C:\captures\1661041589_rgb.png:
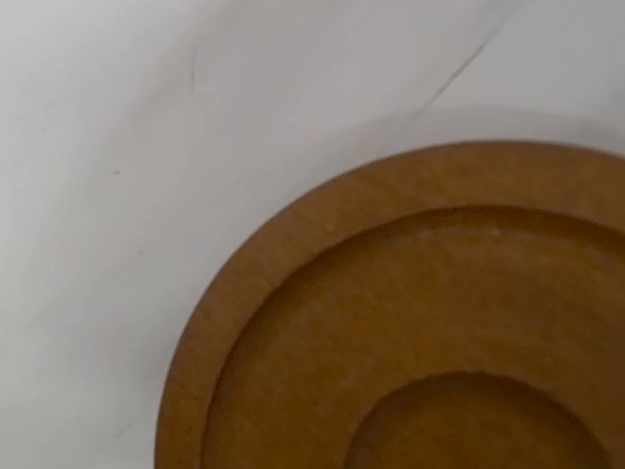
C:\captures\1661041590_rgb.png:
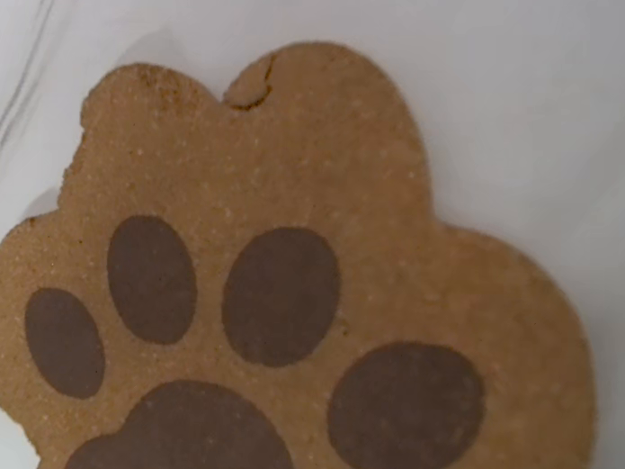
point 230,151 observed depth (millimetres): 110
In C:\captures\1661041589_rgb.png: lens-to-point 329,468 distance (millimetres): 108
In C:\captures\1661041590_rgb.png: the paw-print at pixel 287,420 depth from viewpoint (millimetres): 106
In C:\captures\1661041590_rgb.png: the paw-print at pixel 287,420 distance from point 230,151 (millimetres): 46
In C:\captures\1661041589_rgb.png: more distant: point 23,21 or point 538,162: point 23,21
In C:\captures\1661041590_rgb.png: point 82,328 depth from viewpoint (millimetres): 119
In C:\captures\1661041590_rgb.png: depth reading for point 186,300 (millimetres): 112
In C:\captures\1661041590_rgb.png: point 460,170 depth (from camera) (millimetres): 104
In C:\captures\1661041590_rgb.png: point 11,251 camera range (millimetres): 126
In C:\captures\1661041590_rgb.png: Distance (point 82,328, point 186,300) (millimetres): 26
